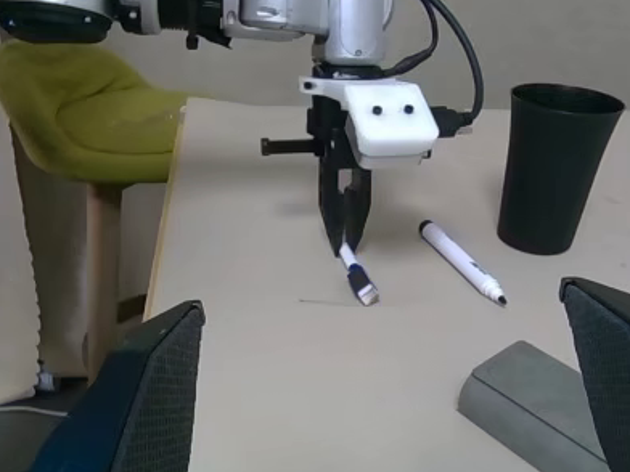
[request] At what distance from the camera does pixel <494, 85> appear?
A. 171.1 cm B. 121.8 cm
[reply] B
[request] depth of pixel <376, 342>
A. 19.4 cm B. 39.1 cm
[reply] B
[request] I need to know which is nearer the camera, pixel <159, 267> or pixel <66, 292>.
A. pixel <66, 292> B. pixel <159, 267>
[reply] B
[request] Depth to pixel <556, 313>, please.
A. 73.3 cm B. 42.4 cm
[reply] B
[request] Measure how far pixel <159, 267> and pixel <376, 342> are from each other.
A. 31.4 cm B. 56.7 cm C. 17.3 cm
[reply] C
